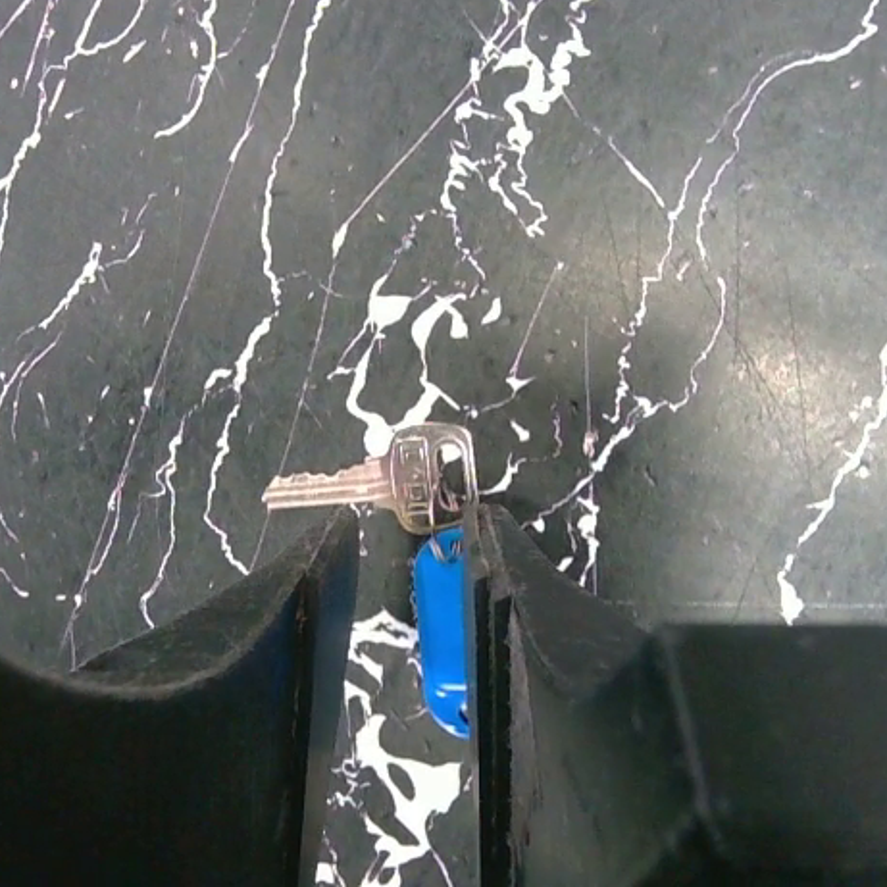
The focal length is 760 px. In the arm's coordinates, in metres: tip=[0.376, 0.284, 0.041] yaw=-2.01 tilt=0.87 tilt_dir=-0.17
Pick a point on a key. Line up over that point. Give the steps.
Key: at (414, 480)
Going straight down, the gripper lands at: (439, 502)
Offset right in the picture ≈ -0.006 m
Offset up in the picture ≈ 0.005 m
Picture right, in the arm's axes = (cos(yaw), sin(yaw)) = (cos(-2.01), sin(-2.01)) = (-0.425, -0.905)
Picture up, in the arm's axes = (-sin(yaw), cos(yaw)) = (0.905, -0.425)
Move = offset right × picture right + offset up × picture up = -0.006 × (-0.425, -0.905) + 0.005 × (0.905, -0.425) = (0.007, 0.003) m
Goal = tip + move = (0.376, 0.284) + (0.007, 0.003) = (0.383, 0.287) m
Length of the move = √(0.007² + 0.003²) = 0.008 m
Already lined up (within 0.02 m)? 0.008 < 0.02, so yes
